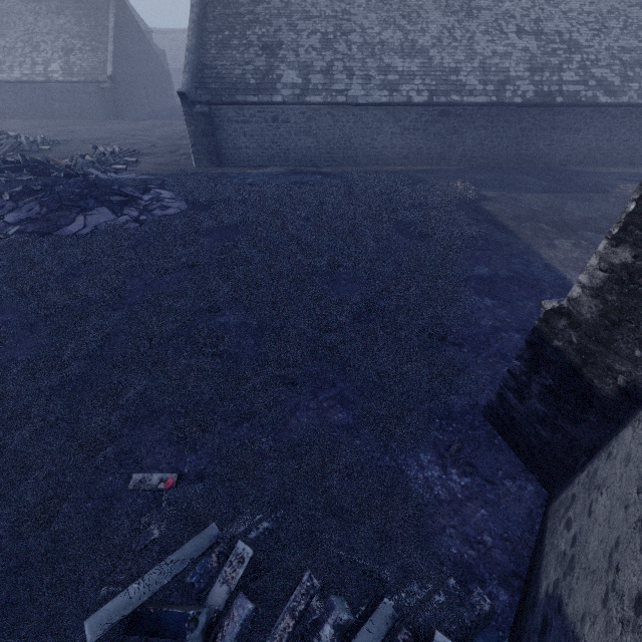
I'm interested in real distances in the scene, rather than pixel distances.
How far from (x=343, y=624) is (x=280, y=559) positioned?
0.83 meters

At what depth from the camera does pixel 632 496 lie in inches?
95.2

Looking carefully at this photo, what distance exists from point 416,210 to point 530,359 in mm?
9459

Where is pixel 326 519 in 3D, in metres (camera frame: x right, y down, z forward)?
(0.06, 2.28, 3.69)

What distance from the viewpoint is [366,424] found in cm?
505

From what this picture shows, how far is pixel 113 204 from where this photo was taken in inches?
455

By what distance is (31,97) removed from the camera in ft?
92.7

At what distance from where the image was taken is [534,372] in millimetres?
4109

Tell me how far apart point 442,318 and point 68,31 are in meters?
41.1

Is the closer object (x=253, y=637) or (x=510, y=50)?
(x=253, y=637)

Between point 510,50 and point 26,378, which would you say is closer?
point 26,378

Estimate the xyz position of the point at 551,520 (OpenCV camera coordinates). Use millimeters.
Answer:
(2656, 2297, 3703)

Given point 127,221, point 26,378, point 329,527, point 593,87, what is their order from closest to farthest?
point 329,527 → point 26,378 → point 127,221 → point 593,87

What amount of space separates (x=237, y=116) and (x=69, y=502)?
1709 cm

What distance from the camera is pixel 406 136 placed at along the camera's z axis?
53.9 ft

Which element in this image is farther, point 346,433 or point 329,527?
point 346,433

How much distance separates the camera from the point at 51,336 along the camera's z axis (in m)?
5.90

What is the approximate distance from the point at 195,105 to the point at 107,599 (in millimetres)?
18211

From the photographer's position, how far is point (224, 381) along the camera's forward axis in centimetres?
529

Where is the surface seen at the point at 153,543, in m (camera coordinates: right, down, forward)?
(-1.85, 2.46, 3.56)

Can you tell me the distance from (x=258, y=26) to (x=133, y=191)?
35.0 ft

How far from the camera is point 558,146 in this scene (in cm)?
1684

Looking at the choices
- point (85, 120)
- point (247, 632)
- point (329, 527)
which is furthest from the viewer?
point (85, 120)
